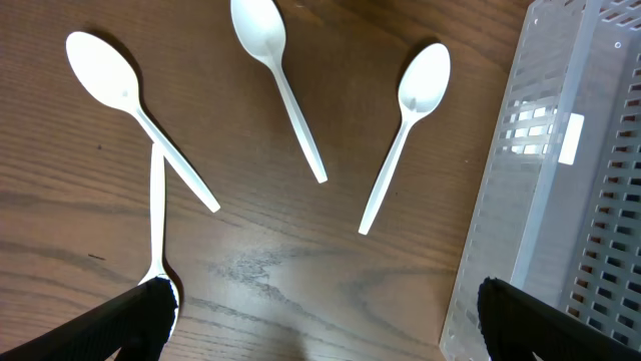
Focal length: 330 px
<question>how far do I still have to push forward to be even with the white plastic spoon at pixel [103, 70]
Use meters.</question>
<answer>roughly 0.19 m</answer>
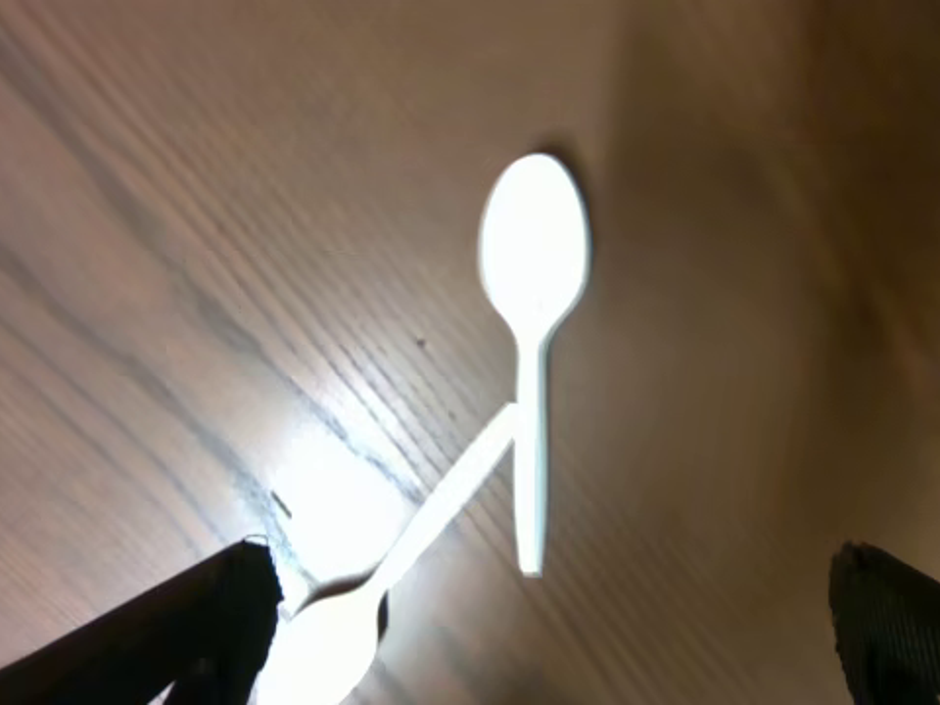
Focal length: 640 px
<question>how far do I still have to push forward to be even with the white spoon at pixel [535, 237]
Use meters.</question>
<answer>roughly 0.16 m</answer>
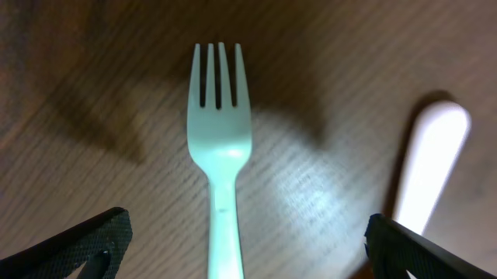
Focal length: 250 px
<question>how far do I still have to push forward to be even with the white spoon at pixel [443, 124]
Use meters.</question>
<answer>roughly 0.03 m</answer>
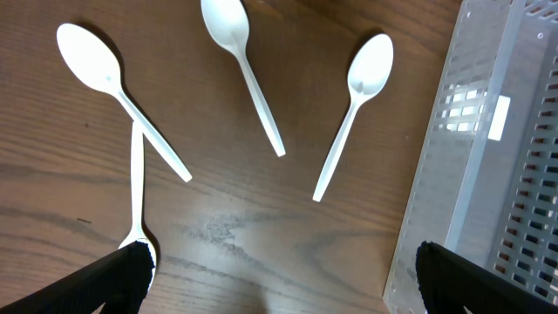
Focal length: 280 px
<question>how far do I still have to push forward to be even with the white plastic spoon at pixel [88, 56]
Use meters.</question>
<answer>roughly 0.19 m</answer>
